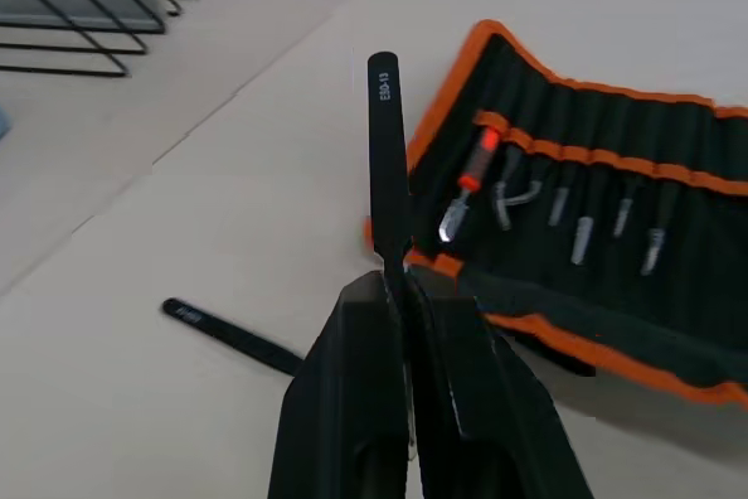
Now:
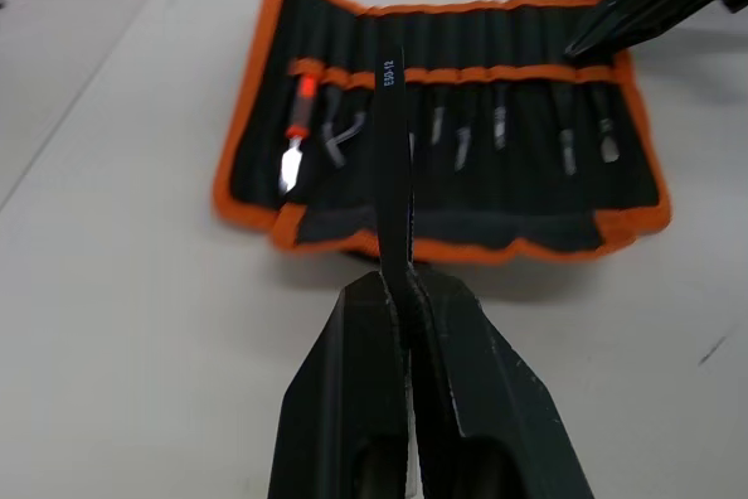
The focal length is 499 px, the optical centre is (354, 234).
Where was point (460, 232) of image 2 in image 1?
[643, 344]
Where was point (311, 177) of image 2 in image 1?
[474, 232]
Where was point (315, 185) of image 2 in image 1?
[476, 243]
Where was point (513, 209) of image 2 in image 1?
[706, 336]
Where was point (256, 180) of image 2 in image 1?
[418, 220]
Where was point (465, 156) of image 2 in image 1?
[655, 261]
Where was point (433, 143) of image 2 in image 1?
[615, 236]
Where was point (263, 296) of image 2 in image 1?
hidden
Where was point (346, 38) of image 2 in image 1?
[536, 102]
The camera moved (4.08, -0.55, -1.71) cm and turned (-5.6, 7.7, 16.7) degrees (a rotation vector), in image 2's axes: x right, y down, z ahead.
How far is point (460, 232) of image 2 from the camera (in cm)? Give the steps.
Match in image 1: (643, 344)
Lens distortion: small
With the camera's turn undone = (643, 344) rotated by (5.6, -7.7, -16.7) degrees = (569, 217)
Parallax in x = 569 - 460 = 109 px
Pixels from centre = 569 - 354 = 215 px
Depth = (focal length * move right - pixels from centre * move ahead) / parallax = (499 * 4.08 - 215 * (-1.71)) / 109 = (2035.92 - (-367.65)) / 109 = 2403.57 / 109 = 22.1 cm
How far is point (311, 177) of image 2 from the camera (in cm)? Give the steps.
Match in image 1: (474, 232)
Lens distortion: small
With the camera's turn undone = (474, 232) rotated by (5.6, -7.7, -16.7) degrees = (394, 160)
Parallax in x = 394 - 311 = 83 px
Pixels from centre = 394 - 354 = 40 px
Depth = (focal length * move right - pixels from centre * move ahead) / parallax = (499 * 4.08 - 40 * (-1.71)) / 83 = (2035.92 - (-68.4)) / 83 = 2104.32 / 83 = 25.4 cm
